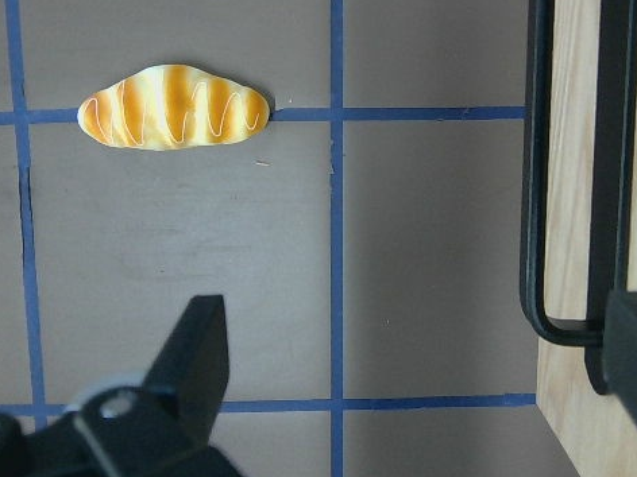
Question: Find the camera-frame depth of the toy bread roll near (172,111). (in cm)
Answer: 47.5 centimeters

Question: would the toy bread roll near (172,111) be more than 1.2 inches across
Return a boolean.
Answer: True

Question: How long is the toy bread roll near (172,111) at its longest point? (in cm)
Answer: 14.5 centimeters

